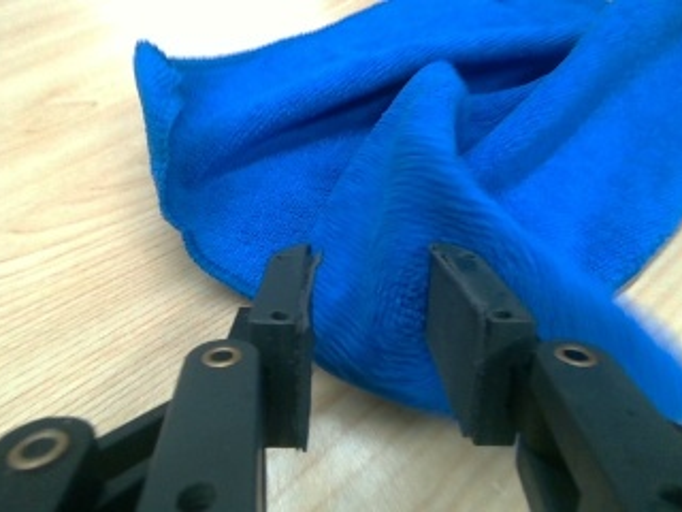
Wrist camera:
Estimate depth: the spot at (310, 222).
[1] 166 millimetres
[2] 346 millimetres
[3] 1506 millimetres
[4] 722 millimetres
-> 1
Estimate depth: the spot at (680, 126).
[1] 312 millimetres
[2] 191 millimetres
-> 2
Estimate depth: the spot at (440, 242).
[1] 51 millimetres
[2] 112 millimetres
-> 2
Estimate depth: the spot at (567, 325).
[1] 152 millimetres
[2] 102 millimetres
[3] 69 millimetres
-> 2
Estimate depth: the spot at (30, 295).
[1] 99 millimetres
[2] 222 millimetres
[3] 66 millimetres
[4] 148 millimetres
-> 4
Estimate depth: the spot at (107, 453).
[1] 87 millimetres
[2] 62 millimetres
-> 2
